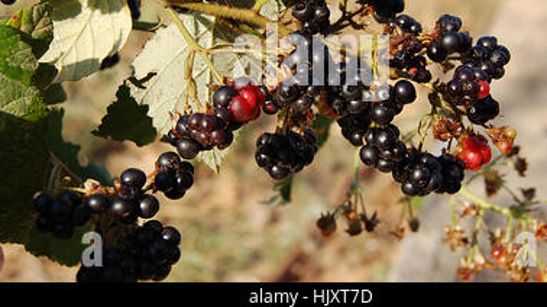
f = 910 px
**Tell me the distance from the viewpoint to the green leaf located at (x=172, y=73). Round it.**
around 0.28 m

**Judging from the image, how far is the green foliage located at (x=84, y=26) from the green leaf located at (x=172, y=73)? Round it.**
around 0.03 m

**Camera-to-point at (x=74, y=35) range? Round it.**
around 0.28 m

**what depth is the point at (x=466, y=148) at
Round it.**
around 0.27 m

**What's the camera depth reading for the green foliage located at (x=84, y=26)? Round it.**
around 0.29 m

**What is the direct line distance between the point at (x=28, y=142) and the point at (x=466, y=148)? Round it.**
around 0.13 m

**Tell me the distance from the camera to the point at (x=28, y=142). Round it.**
around 0.26 m

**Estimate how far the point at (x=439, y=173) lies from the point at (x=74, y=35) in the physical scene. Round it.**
around 0.12 m

